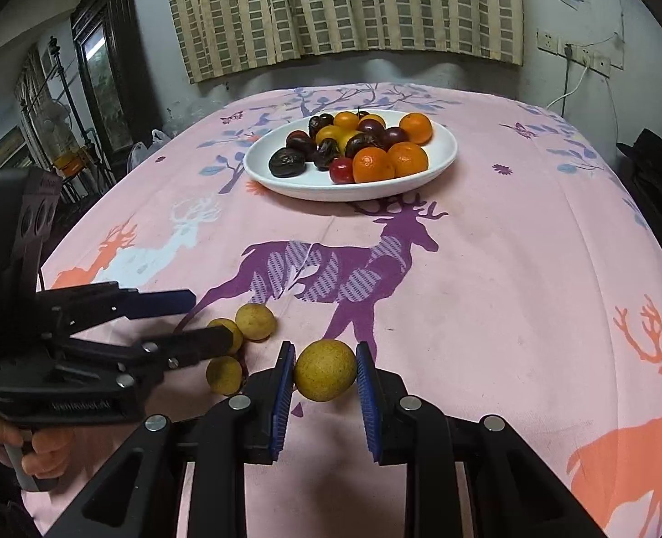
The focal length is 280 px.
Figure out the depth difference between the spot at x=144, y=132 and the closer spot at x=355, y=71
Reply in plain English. About 0.347m.
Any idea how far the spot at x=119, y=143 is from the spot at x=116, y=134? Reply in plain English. It's about 0.071m.
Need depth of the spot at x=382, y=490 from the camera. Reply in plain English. About 0.105m from the camera.
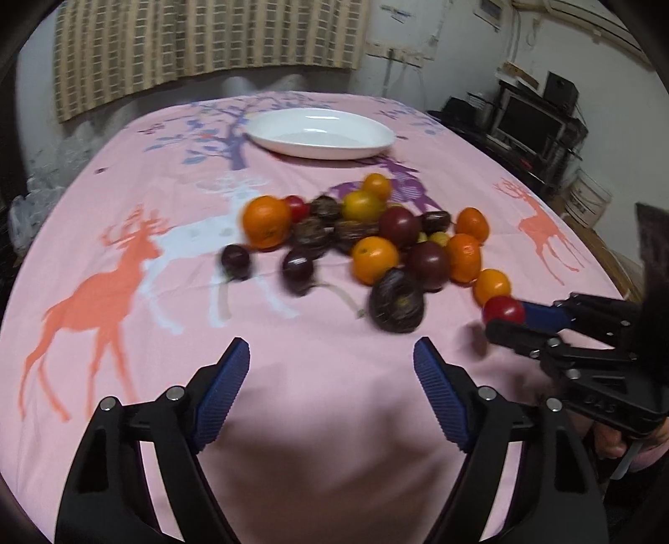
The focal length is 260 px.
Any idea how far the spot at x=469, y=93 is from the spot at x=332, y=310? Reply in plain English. It's about 1.686m.
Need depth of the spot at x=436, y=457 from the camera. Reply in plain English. About 0.119m from the camera.
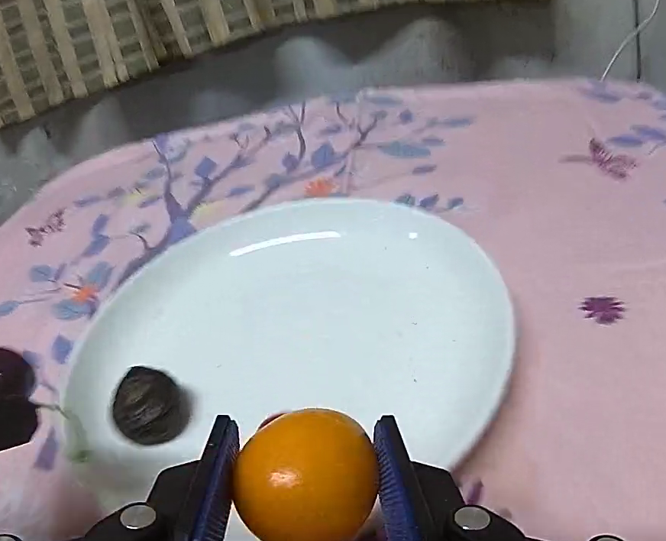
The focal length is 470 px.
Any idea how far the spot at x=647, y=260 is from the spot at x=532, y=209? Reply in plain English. It's about 0.098m.
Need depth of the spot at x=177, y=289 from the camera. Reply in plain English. About 0.322m from the camera.
